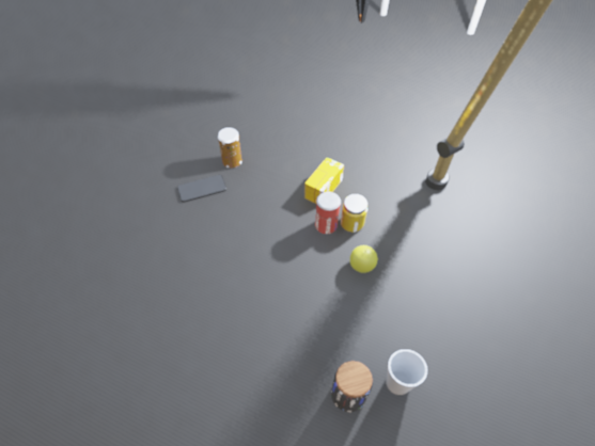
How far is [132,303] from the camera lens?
122.5cm

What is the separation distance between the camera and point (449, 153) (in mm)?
1345

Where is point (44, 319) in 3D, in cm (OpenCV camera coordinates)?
(-69.4, 26.5, 119.3)

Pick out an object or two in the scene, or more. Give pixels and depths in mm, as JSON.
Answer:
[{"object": "jar", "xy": [354, 212], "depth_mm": 1303}, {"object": "cup", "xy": [405, 371], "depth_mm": 1103}, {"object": "can", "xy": [230, 147], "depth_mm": 1459}]

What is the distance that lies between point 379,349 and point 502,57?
744 mm

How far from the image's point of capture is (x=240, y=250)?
1335mm

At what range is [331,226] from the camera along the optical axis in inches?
52.88

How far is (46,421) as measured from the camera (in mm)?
1030

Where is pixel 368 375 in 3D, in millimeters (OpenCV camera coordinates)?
(155, 335, 985)

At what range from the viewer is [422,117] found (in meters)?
1.686

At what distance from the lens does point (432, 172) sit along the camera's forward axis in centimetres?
147.8

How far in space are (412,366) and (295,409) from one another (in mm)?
298

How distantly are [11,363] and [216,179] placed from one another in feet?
2.591

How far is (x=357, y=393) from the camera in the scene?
0.960 metres
